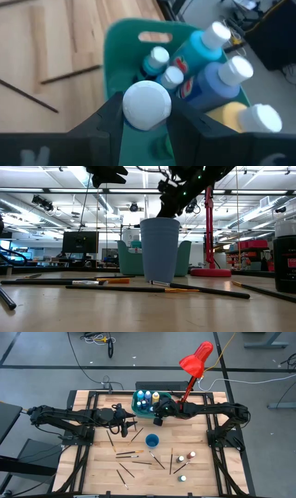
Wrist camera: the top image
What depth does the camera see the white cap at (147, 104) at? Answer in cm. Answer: 9.0
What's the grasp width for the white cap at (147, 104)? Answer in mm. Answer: 27
